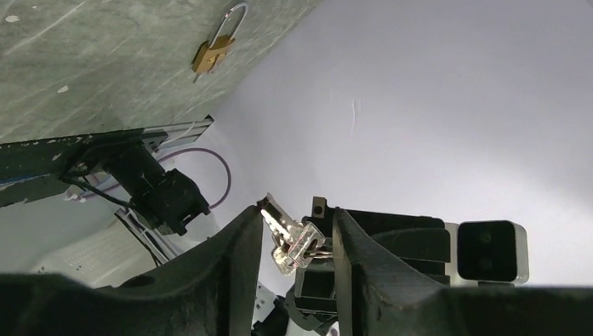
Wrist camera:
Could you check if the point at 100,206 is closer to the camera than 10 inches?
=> no
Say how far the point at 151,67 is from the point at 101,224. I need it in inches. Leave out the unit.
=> 23
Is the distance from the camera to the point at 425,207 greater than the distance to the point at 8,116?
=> yes
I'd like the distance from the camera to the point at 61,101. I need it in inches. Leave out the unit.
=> 14
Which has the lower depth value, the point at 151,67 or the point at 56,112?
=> point at 56,112
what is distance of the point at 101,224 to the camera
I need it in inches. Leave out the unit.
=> 34
